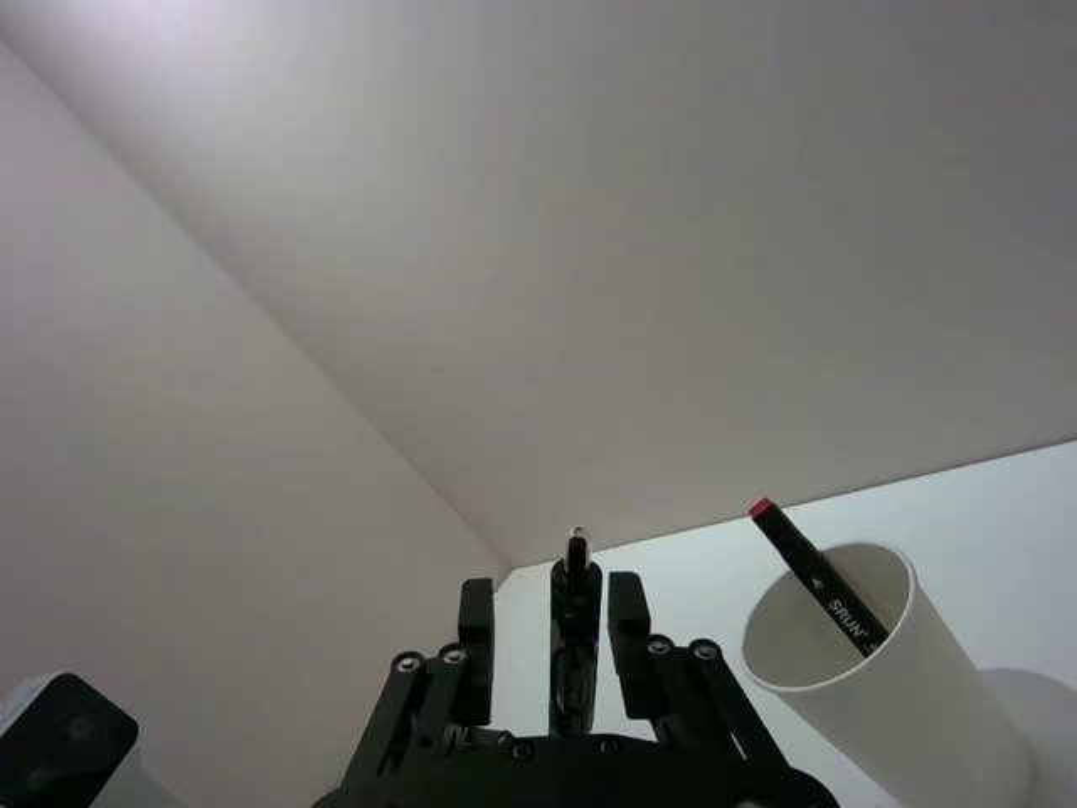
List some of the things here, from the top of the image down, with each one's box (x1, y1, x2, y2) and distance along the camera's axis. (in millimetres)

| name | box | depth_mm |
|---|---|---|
| black marker | [749, 498, 889, 656] | 319 |
| white cup | [744, 544, 1033, 808] | 267 |

